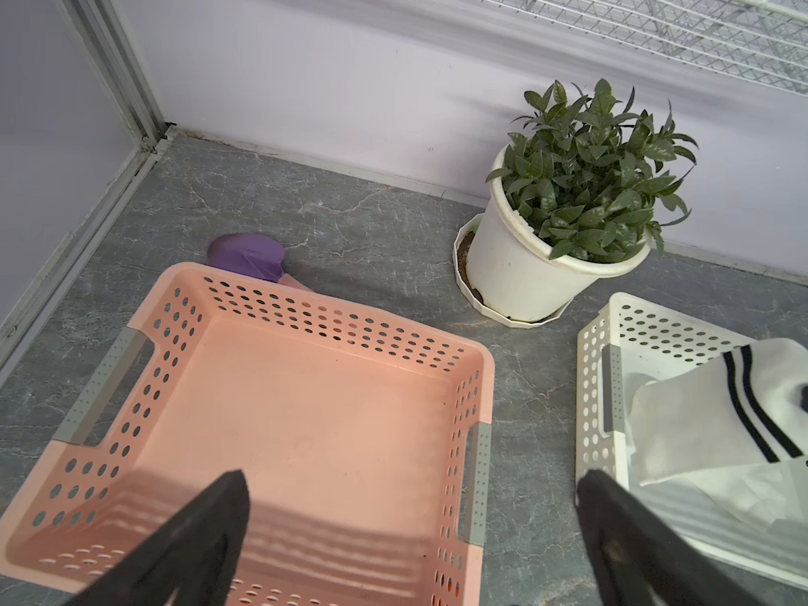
Which way should the end effector shift to line up with the pink basket near (292,386), left or right? Tell me briefly. -> Easy: left.
You're trying to reach the potted plant near (578,180). Move left or right? Tell me briefly. -> For the potted plant near (578,180), it's right.
Is the plant pot near (524,285) left or right of the gripper, and by how much? Tell me briefly. -> My estimate is 12.5 cm to the right.
fingertips to the pink basket near (292,386), forward component along the tool axis only? Tell me briefly. -> About 20.7 cm, forward only.
